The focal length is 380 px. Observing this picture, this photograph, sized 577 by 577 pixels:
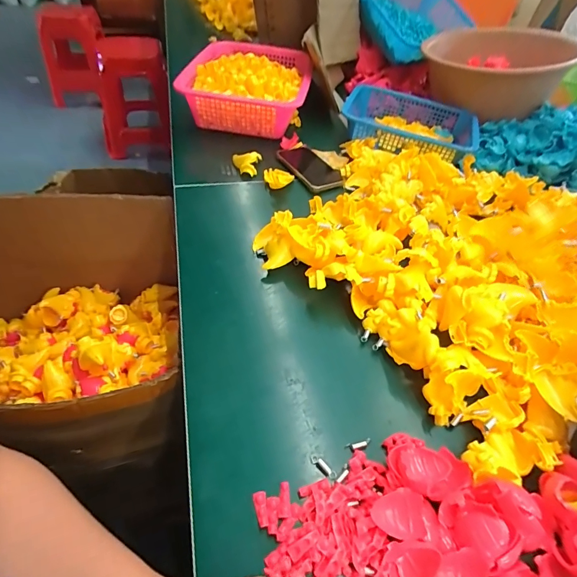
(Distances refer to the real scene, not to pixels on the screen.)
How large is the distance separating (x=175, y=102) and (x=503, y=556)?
86.7 centimetres

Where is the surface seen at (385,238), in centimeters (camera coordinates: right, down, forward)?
(14.0, -7.3, 54.8)

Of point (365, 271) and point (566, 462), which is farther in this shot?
point (365, 271)

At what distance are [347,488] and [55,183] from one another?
120.5 centimetres

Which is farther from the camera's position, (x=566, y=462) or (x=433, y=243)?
(x=433, y=243)

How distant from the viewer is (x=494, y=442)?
14.56 inches

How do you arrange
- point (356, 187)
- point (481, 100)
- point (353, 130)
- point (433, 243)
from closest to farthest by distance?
point (433, 243)
point (356, 187)
point (353, 130)
point (481, 100)

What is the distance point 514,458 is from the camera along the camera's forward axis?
365mm

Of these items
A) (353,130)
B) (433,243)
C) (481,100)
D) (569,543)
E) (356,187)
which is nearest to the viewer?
(569,543)

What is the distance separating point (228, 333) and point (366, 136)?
0.56 m

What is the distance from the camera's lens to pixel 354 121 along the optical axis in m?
0.77

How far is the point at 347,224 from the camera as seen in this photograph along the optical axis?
0.61 metres

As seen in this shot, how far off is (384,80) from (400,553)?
1.07 meters

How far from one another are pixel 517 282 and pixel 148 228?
0.65m

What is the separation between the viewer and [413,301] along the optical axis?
0.47 m

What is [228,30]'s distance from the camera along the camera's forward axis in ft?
4.29

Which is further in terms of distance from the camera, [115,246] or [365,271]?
[115,246]

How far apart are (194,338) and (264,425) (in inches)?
5.44

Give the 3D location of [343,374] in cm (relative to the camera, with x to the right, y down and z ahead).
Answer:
(6.7, 10.5, 46.3)

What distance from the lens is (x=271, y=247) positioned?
1.799ft

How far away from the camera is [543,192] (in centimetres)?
73.7

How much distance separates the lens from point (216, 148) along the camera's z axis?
2.799 feet

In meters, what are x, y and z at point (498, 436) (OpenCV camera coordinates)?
(0.208, 0.146, 0.375)
